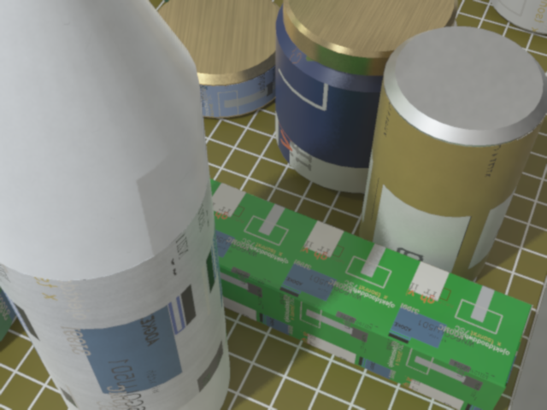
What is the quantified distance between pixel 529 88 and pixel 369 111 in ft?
0.28

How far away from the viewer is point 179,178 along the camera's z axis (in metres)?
0.21

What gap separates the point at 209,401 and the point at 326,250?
0.280 feet

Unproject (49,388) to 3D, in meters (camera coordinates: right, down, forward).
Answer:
(-0.103, 0.085, 0.363)

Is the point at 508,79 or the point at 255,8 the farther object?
the point at 255,8

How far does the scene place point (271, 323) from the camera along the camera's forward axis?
1.236 ft

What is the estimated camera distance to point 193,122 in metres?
0.21

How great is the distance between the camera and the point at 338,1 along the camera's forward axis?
0.37 metres

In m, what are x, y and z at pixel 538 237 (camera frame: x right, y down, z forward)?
(0.139, 0.017, 0.412)

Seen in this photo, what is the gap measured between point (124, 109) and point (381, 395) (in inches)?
8.67

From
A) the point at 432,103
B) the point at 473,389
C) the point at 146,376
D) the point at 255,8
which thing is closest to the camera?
the point at 146,376

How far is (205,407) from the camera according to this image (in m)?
0.34

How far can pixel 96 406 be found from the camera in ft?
0.99

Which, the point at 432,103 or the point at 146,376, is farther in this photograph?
the point at 432,103

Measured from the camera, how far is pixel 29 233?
205mm

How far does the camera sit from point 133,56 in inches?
7.46

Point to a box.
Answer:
[367,301]

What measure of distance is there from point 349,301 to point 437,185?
0.07m
